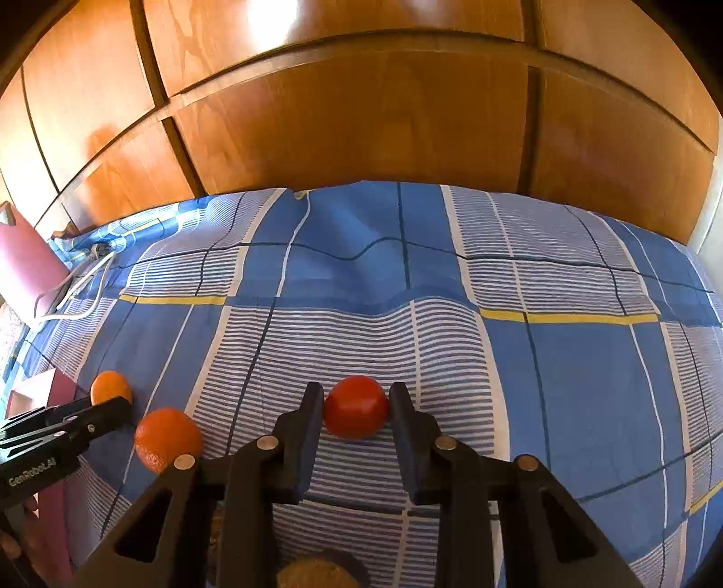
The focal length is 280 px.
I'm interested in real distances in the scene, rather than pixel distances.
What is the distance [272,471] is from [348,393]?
0.05 meters

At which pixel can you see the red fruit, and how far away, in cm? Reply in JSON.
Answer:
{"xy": [356, 406], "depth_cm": 11.1}

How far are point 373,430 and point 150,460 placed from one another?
0.11 meters

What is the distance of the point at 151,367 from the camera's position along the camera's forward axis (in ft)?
0.54

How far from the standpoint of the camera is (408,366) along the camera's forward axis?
0.444ft

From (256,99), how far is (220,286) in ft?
0.63

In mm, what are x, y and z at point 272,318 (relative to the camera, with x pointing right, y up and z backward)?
(-53, -2, -172)

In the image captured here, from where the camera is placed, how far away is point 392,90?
7.37 inches

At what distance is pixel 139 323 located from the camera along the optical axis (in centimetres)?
19.4

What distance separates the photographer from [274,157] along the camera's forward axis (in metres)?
0.25

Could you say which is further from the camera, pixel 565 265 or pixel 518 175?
pixel 518 175

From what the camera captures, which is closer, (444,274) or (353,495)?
(353,495)

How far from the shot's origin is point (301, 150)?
0.24 metres

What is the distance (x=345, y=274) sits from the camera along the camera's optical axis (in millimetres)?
183

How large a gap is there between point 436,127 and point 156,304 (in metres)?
0.30

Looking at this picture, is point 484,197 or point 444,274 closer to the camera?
point 444,274

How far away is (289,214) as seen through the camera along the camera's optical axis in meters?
0.22

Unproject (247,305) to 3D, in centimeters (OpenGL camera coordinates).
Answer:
(-7.4, 0.6, -18.1)
